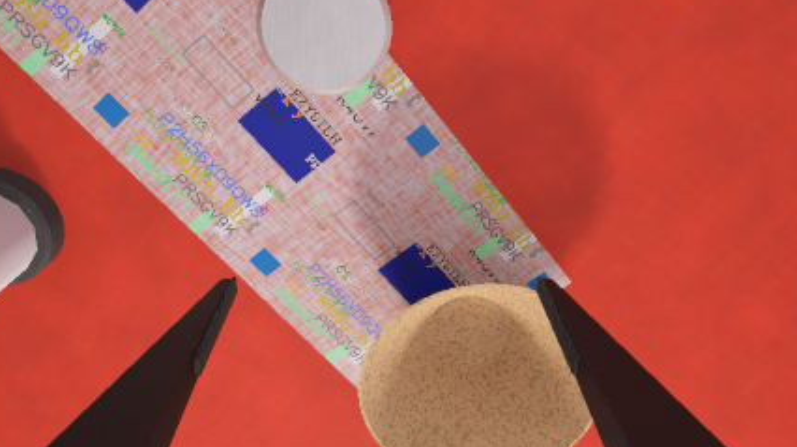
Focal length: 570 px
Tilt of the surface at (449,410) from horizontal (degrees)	54
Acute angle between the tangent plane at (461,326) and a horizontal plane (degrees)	0
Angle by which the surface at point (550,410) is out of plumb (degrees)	35
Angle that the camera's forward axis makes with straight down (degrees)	25
